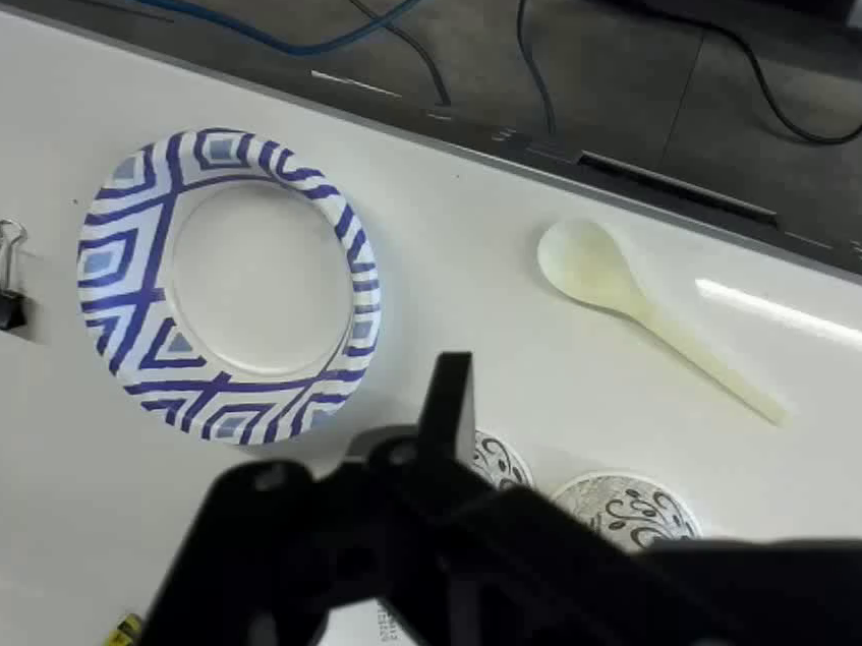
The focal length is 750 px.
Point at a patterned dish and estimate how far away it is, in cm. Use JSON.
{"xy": [240, 403], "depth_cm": 37.0}
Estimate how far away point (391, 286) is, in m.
0.371
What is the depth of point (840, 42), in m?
1.007
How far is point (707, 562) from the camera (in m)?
0.094
